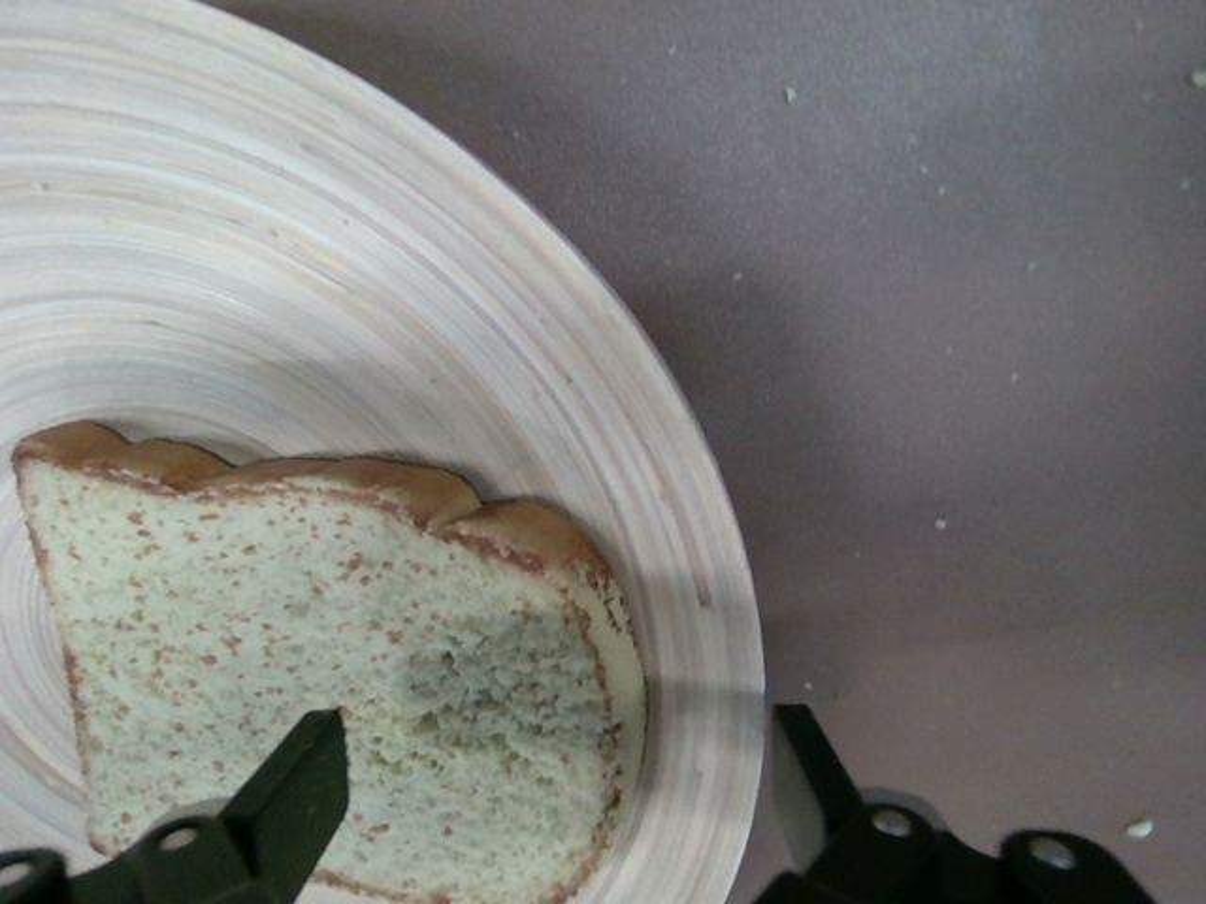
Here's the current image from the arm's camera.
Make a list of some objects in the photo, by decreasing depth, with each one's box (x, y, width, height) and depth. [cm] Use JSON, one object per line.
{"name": "bread slice", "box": [13, 422, 631, 482], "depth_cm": 15.8}
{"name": "round wooden plate", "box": [0, 0, 763, 904], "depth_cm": 15.3}

